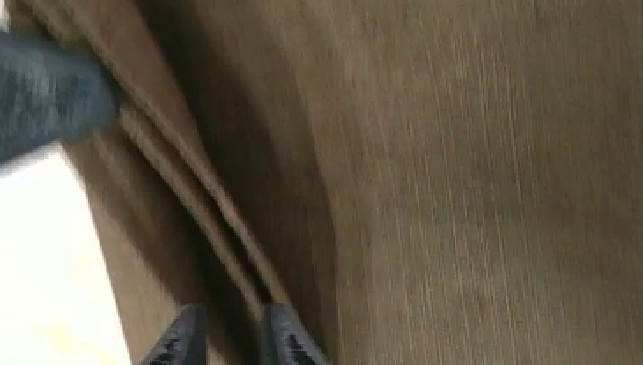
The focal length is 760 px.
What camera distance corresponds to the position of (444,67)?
6.57 inches

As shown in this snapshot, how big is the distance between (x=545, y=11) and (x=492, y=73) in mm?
16

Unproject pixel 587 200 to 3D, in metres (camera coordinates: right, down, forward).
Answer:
(0.053, 0.004, 0.157)

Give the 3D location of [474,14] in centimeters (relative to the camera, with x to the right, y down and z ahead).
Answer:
(3.1, -3.4, 16.1)

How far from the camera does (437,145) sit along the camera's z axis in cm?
17.1

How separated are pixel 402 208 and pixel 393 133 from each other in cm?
1.8

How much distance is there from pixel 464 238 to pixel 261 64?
0.214 ft

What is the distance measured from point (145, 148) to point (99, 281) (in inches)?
4.22

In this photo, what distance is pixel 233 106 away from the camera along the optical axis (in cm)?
19.5

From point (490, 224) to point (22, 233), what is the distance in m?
0.184

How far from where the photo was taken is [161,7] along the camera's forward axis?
0.647 feet

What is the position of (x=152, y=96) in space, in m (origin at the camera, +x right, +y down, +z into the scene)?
(-0.037, -0.019, 0.166)

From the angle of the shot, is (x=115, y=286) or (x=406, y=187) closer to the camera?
(x=406, y=187)

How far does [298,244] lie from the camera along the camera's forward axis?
0.640 feet

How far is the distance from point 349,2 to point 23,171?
0.151 meters

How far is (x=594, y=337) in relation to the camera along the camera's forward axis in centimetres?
16.2

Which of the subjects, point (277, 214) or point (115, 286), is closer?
point (277, 214)

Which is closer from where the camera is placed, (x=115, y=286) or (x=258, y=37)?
(x=258, y=37)

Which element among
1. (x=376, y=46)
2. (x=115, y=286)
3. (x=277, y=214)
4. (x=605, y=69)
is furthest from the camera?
(x=115, y=286)

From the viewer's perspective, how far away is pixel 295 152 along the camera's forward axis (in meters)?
0.192

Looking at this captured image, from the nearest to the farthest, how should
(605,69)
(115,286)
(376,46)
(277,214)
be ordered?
(605,69) < (376,46) < (277,214) < (115,286)

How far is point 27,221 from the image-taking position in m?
0.273

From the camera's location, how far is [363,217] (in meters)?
0.186
